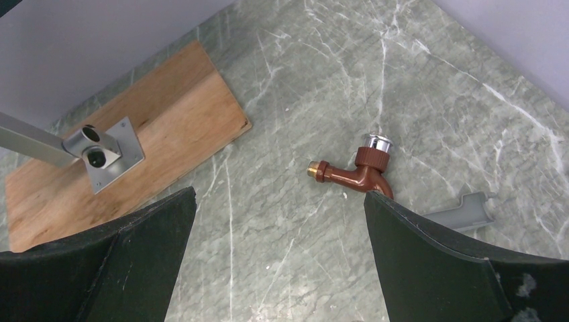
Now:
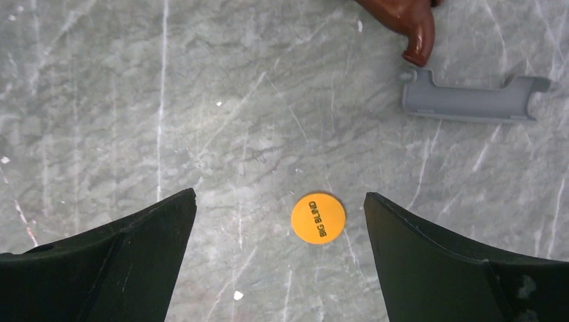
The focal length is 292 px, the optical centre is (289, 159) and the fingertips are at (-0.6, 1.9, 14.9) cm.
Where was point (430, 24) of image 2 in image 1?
[384, 182]
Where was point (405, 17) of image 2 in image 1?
[367, 183]
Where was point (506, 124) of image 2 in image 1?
[480, 229]
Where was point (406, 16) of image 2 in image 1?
[367, 182]
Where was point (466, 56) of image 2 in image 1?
[422, 192]
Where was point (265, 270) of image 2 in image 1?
out of view
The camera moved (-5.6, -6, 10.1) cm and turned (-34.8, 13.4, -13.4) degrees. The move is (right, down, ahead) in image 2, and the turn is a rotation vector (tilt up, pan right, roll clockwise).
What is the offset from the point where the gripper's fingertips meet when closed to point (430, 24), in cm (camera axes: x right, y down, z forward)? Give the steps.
Match in image 1: (384, 182)
Lens distortion: small
With the camera's turn undone = (384, 182) rotated by (34.8, -13.4, 13.4) degrees = (332, 10)
Disparity in x = 332 - 430 = -98 px
Pixels from centre = 332 - 289 = 43 px
Depth = (focal length × move right - pixels from centre × move ahead) / disparity = (292 × (-5.6) - 43 × 10.1) / (-98) = (-1635.2 - 434.3) / (-98) = -2069.5 / (-98) = 21.1 cm
Right of the camera ≈ 10.3 cm
Down from the camera ≈ -9.9 cm
From the fingertips = (right, down, depth) - fingertips = (10.3, -9.9, 21.1) - (-0.6, 1.9, 14.9) = (10.9, -11.8, 6.2) cm
Between the fingers? no
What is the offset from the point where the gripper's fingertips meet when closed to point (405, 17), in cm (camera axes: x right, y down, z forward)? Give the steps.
Match in image 1: (367, 183)
Lens distortion: small
With the camera's turn undone = (367, 183) rotated by (34.8, -13.4, 13.4) degrees = (315, 6)
Disparity in x = 315 - 405 = -90 px
Pixels from centre = 315 - 289 = 26 px
Depth = (focal length × move right - pixels from centre × move ahead) / disparity = (292 × (-5.6) - 26 × 10.1) / (-90) = (-1635.2 - 262.6) / (-90) = -1897.8 / (-90) = 21.1 cm
Right of the camera ≈ 8.5 cm
Down from the camera ≈ -10.4 cm
From the fingertips = (right, down, depth) - fingertips = (8.5, -10.4, 21.1) - (-0.6, 1.9, 14.9) = (9.1, -12.3, 6.2) cm
Between the fingers? no
